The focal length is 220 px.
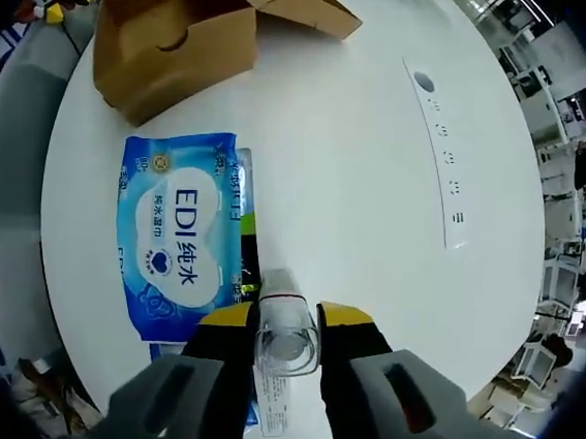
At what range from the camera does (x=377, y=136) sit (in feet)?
0.745

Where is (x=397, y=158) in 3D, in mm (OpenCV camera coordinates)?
(124, -71, 230)

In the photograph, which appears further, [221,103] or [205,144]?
[221,103]

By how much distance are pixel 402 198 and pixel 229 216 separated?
18.8 centimetres

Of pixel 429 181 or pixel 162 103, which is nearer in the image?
pixel 162 103

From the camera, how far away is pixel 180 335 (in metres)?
0.148

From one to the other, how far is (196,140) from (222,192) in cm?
4.9

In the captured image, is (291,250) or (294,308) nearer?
(294,308)

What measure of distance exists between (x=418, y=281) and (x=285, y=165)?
0.683ft

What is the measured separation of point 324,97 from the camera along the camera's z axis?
219 mm

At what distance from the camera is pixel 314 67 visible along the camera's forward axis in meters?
0.220

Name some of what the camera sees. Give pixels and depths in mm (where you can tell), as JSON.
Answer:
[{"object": "box", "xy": [177, 37], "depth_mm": 110}, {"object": "small clear bottle", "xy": [285, 339]}, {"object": "wipes pack", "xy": [182, 239], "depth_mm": 154}]

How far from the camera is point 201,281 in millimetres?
156

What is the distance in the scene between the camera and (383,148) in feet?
0.747

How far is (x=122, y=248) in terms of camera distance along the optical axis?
0.145 m

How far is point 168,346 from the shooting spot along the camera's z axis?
145mm

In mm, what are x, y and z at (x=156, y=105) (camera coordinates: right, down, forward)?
(-143, -118, 173)
